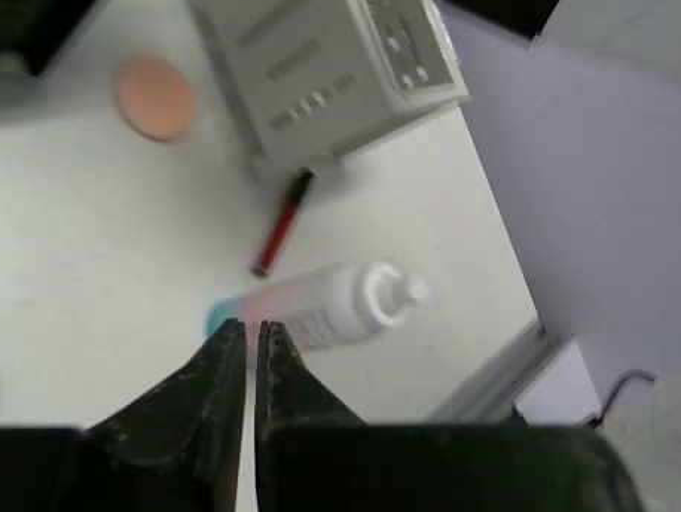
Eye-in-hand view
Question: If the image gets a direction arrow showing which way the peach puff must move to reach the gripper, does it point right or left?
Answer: Right.

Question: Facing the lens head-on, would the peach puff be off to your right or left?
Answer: Right.

